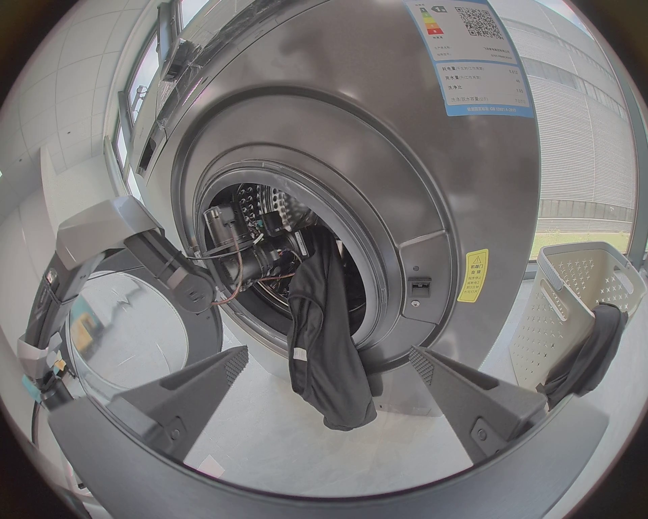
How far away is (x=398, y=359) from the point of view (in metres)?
0.23

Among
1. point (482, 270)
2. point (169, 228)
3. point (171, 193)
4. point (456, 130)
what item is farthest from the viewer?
point (169, 228)

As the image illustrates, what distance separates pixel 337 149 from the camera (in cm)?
12.2

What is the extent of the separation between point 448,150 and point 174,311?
0.47m

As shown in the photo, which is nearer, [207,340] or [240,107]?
[240,107]

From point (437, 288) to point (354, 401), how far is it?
0.24 metres

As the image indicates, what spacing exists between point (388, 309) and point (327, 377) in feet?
0.53

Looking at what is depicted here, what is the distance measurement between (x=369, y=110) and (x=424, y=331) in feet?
0.73

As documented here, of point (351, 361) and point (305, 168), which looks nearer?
point (305, 168)

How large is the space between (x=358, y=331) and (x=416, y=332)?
0.07m

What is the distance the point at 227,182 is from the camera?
6.88 inches

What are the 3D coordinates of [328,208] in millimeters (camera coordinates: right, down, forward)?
(4, -43, 144)

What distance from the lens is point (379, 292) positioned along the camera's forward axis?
0.17 m

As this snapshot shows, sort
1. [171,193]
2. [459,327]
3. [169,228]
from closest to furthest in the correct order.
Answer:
[459,327]
[171,193]
[169,228]

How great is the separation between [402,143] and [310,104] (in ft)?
0.25

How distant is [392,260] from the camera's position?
154 mm

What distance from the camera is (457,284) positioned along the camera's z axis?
129mm

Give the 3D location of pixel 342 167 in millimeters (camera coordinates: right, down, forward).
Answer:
(14, -72, 129)

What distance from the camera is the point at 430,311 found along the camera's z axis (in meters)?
0.16

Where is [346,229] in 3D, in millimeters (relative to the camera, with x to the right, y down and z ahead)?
(19, -25, 149)

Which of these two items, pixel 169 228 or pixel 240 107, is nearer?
pixel 240 107

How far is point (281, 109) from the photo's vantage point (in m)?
0.12

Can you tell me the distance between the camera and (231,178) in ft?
0.56
